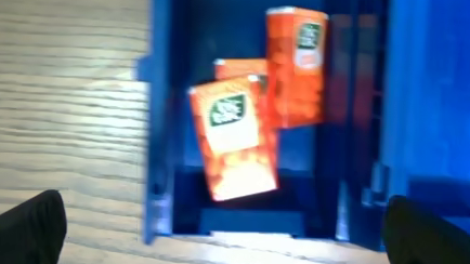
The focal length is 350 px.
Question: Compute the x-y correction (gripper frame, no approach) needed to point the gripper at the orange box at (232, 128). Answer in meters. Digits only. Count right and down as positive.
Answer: [0.003, 0.025]

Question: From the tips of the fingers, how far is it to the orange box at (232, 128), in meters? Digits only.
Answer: 0.086

